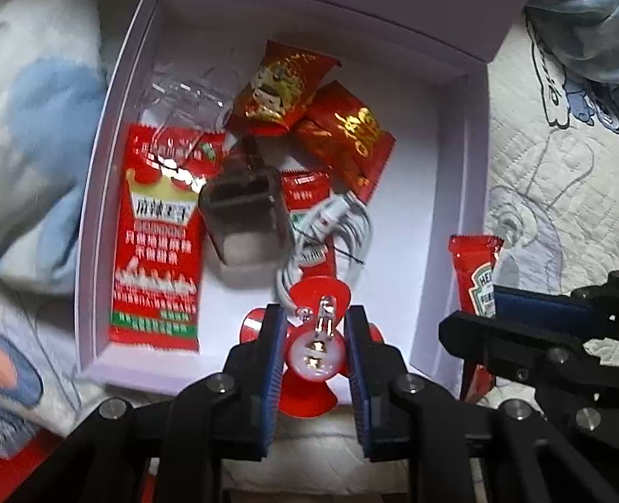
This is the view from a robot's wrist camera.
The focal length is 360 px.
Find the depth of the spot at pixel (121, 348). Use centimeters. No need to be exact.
Roughly 19 cm from the viewpoint.
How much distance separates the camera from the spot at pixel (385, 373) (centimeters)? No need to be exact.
The spot at pixel (385, 373) sits about 9 cm away.
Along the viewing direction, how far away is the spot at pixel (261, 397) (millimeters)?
Maybe 81 mm.
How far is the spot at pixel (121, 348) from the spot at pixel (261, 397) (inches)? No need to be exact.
Just about 6 in.
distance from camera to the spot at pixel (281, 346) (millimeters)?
Depth: 110 mm.
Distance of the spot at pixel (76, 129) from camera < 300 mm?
Yep.
